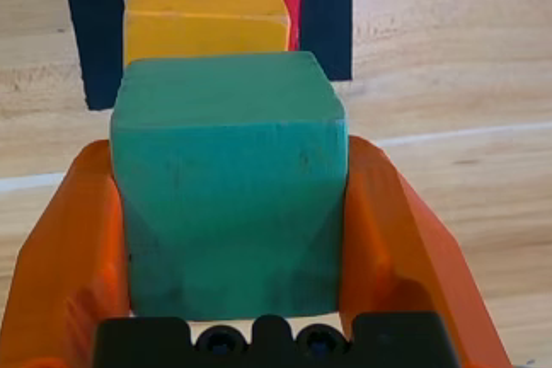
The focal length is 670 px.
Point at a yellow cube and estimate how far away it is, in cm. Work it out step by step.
Position in the image: (179, 12)
Opposite edges: (124, 18), (284, 5)
Span in pixels = √((284 − 124)² + (18 − 5)²) = 161 px
True span ≈ 4.0 cm
Depth = focal length × true span ÷ span in pixels = 670 × 4.0 ÷ 161 = 16.6 cm
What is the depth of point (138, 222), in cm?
11.8
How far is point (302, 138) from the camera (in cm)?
11.2
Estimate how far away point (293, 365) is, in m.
0.072
